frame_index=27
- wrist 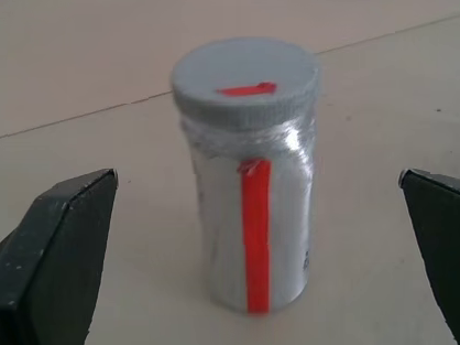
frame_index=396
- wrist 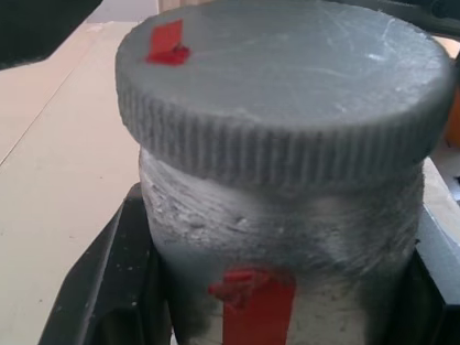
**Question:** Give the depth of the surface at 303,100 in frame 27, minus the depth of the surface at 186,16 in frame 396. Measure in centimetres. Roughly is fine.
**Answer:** 7

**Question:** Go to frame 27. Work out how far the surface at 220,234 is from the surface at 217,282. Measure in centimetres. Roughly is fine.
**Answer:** 3

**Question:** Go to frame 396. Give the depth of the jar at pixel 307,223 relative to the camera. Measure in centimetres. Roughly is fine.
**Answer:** 6

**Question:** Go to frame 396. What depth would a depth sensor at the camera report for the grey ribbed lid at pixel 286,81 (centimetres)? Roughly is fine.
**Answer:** 6

